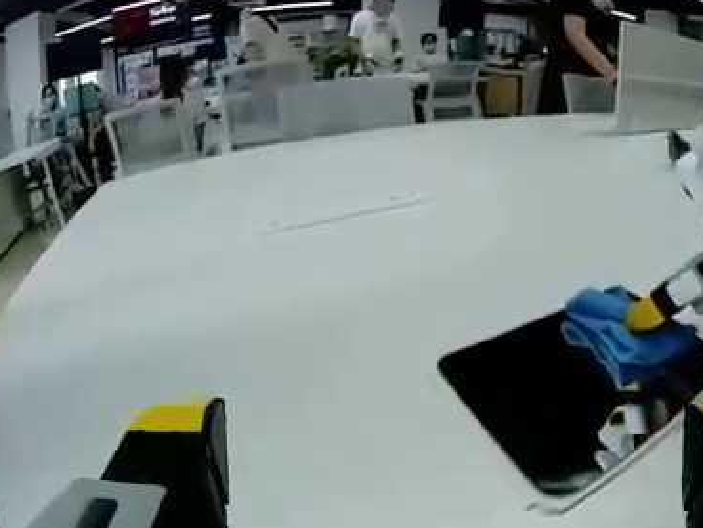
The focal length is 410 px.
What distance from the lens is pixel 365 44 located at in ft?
12.353

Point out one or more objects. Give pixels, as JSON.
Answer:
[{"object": "mirror", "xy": [560, 404]}]

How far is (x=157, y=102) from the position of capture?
6.077 ft

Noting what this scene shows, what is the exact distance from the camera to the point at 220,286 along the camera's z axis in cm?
51.0

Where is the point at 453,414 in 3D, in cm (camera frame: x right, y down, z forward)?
(7.3, 11.5, 28.6)

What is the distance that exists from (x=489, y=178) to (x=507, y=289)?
1.293 ft

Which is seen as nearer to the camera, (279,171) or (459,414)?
(459,414)

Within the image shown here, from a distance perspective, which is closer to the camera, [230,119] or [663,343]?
[663,343]

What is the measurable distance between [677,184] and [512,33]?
4.941 meters

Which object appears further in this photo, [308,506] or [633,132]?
[633,132]

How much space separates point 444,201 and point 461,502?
0.522 metres

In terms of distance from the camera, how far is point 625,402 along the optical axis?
0.810ft

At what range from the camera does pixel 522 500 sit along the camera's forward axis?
8.30 inches

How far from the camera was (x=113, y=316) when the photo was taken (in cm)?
47.7

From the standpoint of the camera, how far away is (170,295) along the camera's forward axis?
504 millimetres

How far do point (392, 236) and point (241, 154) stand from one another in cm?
80.6

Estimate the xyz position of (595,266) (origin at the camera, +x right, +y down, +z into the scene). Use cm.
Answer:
(29.0, 0.6, 42.3)

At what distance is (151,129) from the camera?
188.4cm
